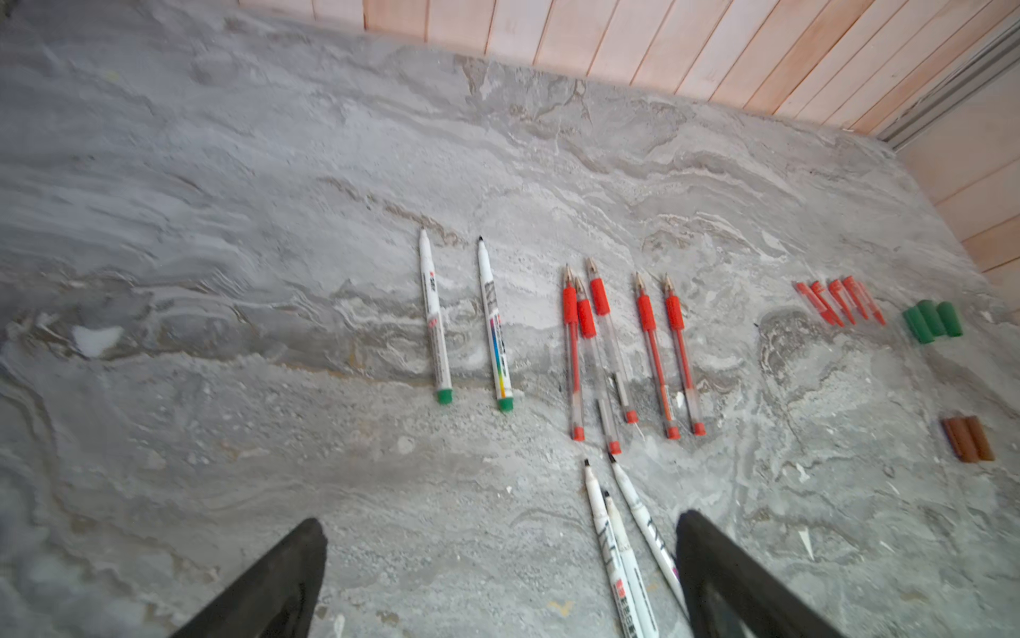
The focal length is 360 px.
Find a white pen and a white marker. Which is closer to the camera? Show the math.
White pen: at (433, 313), depth ≈ 25.0 cm
White marker: at (611, 554), depth ≈ 22.4 cm
Compare the depths: 22.4 < 25.0
Closer to the camera: white marker
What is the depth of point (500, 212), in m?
0.32
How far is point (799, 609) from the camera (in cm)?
6.2
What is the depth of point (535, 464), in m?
0.24
